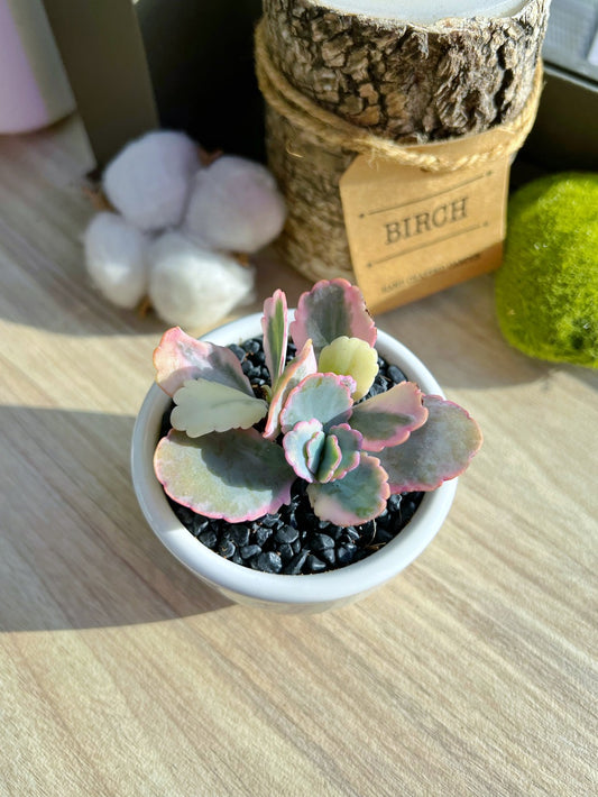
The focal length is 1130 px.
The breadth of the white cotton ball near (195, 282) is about 1.3 inches.
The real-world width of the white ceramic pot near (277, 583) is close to 2.9 inches.
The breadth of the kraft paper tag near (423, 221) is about 1.8 inches.
